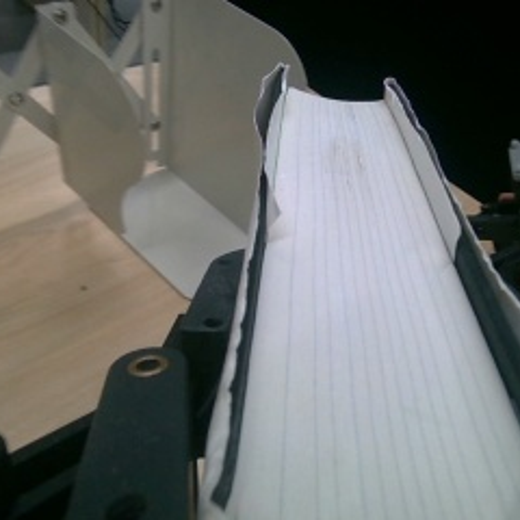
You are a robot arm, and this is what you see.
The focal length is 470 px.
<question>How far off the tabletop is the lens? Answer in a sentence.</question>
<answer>The lens's height over the tabletop is 29.1 cm.</answer>
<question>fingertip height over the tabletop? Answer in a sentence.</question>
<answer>To bring its tips level with the tabletop, the hand must descend 20.9 cm.</answer>
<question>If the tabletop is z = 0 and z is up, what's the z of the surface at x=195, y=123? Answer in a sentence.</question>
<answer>Measured up from the tabletop, the surface at x=195, y=123 is at 7.5 cm.</answer>
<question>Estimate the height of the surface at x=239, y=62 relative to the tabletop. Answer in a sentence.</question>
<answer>Measured up from the tabletop, the surface at x=239, y=62 is at 14.5 cm.</answer>
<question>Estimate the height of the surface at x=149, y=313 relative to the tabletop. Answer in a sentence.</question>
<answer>Relative to the tabletop, the height of the surface at x=149, y=313 is 0.0 cm.</answer>
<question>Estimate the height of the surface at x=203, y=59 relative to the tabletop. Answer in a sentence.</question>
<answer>The surface at x=203, y=59 is 13.0 cm above the tabletop.</answer>
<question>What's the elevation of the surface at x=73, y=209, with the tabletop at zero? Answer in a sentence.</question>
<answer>The surface at x=73, y=209 is 0.0 cm above the tabletop.</answer>
